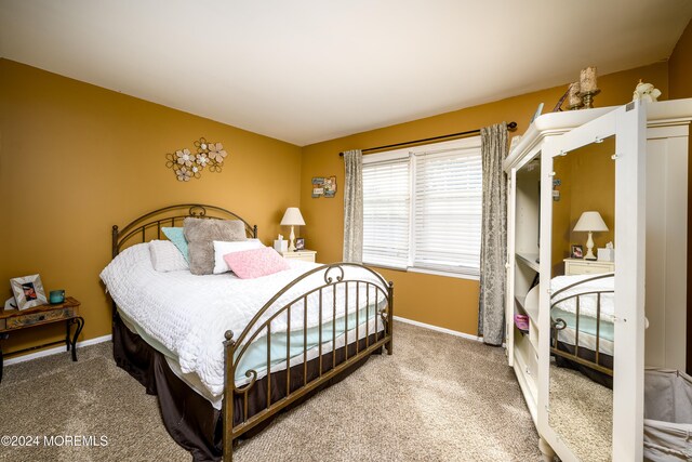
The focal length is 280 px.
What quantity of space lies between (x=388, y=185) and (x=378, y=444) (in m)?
2.89

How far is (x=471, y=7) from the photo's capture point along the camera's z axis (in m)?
1.65

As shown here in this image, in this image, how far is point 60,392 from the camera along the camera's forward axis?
6.35 feet

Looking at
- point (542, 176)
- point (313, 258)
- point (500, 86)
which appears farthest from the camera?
point (313, 258)

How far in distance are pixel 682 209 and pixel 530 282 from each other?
3.31ft

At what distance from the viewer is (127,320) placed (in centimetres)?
235

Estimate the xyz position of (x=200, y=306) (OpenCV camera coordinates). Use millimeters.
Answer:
(-818, 426, 1555)

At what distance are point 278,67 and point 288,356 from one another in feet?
7.37

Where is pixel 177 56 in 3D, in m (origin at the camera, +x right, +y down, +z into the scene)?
(-1.33, -1.37, 2.18)

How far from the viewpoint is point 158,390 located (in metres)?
1.74

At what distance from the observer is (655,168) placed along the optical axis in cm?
121

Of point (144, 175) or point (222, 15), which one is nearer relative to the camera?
point (222, 15)

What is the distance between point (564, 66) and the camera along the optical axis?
2.24m

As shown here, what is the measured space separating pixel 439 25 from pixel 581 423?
232cm

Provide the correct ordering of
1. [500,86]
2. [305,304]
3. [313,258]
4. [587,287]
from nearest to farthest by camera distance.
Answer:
[587,287]
[305,304]
[500,86]
[313,258]

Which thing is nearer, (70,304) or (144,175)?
(70,304)

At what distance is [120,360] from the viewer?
234cm

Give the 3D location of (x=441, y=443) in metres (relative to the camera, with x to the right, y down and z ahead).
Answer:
(0.54, 1.19, 1.55)

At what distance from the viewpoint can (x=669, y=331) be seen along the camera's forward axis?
1.20 m

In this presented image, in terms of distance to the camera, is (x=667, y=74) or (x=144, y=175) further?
(x=144, y=175)

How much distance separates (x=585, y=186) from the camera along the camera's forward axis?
1.25 m

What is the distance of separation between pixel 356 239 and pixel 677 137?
304 cm

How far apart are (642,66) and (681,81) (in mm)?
489
